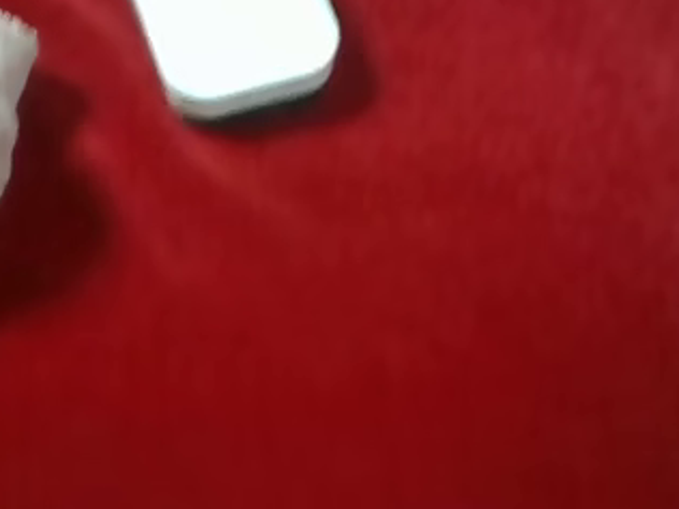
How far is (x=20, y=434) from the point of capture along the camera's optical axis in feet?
1.26

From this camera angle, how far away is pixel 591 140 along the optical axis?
17.70 inches

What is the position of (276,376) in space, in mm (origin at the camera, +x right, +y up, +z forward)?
(-19, -37, 398)

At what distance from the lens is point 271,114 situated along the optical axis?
1.464ft

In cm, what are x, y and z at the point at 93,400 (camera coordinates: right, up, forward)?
(-7.4, -4.4, 39.0)

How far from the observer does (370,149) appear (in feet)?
1.45

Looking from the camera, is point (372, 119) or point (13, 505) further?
point (372, 119)

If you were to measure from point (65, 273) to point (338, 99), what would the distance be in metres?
0.11

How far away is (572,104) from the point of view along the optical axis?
0.46 meters

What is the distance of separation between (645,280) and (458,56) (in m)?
0.10

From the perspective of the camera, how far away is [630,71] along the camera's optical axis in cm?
46.5

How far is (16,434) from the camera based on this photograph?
15.08 inches

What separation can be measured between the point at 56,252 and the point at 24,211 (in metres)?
0.02

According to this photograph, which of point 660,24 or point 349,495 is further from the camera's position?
point 660,24

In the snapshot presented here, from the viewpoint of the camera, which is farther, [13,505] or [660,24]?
[660,24]

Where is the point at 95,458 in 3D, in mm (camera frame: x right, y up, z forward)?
(-71, -60, 382)

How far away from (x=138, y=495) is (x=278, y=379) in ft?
0.18

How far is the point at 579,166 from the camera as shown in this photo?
1.456 ft

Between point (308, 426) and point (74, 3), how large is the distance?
182 mm

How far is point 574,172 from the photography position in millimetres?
442

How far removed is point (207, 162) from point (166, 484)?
11.3 cm
